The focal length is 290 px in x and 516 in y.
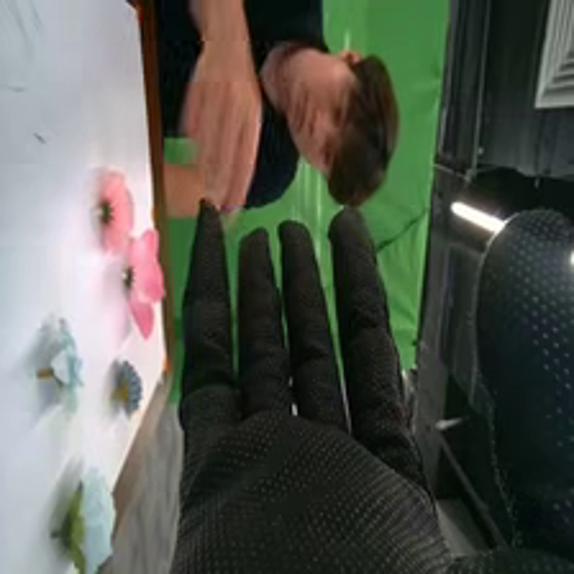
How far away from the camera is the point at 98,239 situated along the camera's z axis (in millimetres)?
290

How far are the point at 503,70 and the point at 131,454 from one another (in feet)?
8.979

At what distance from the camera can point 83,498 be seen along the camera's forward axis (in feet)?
0.758

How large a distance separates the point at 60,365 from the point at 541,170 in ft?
8.017

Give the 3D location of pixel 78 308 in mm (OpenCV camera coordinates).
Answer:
(-191, 12, 259)

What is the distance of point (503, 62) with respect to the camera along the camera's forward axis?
2.151 metres

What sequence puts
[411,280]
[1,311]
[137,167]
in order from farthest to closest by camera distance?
[411,280]
[137,167]
[1,311]

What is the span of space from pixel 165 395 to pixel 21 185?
11.93 inches

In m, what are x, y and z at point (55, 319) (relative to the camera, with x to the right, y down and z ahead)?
(-0.188, 0.015, 0.230)

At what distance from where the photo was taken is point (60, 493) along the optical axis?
235 millimetres

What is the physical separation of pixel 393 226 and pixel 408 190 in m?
0.126

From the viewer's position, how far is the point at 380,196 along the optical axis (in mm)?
1489

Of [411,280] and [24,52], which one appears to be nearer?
[24,52]

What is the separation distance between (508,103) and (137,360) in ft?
8.579

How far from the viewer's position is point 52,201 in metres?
0.228

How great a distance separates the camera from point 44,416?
0.718 feet

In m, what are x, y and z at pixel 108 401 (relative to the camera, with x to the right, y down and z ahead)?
(-0.193, 0.070, 0.307)

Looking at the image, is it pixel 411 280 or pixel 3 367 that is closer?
pixel 3 367

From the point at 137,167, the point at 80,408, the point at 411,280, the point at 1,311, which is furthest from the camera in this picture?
the point at 411,280

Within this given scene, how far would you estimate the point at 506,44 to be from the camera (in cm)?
213.9

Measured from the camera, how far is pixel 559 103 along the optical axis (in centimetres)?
160.3

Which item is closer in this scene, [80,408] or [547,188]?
[80,408]

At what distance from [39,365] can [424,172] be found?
5.152ft
